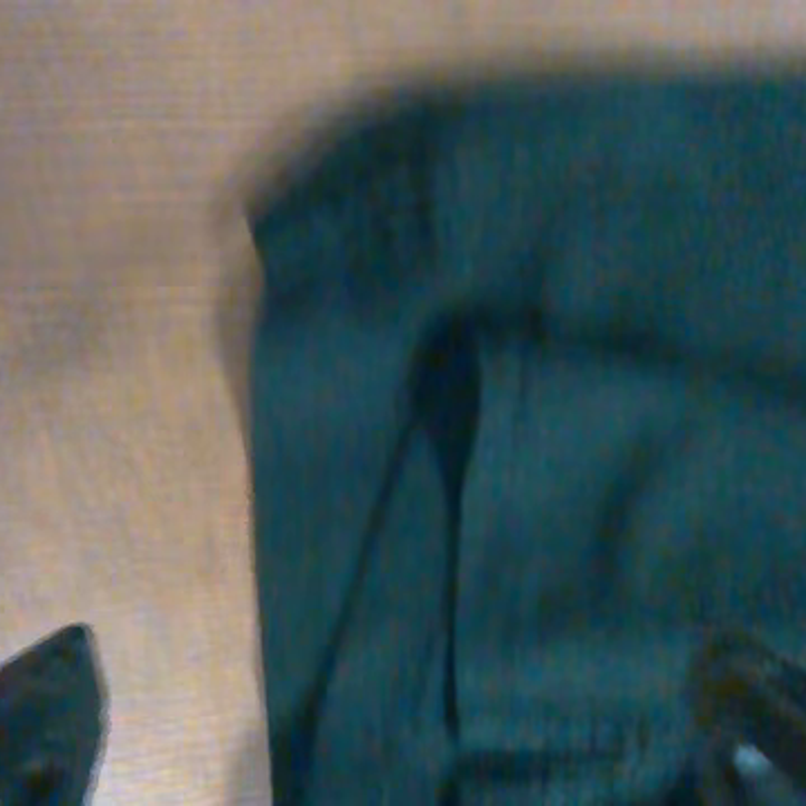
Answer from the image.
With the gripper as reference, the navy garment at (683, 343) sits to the right.
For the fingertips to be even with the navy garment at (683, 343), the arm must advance 11.7 centimetres.
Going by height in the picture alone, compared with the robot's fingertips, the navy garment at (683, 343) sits higher.
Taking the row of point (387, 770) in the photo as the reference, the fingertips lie above it.
